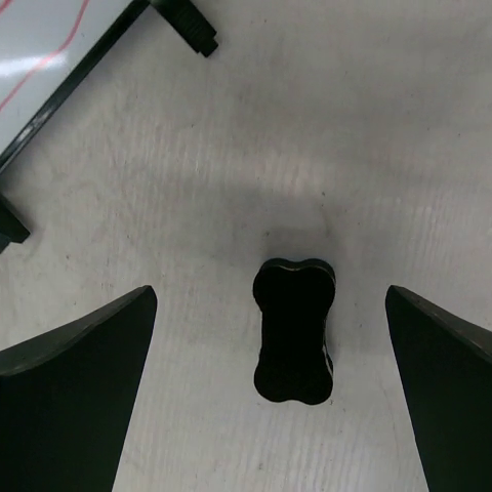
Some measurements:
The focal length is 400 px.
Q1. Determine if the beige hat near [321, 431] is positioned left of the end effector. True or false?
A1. beige hat not found

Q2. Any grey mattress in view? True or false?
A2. false

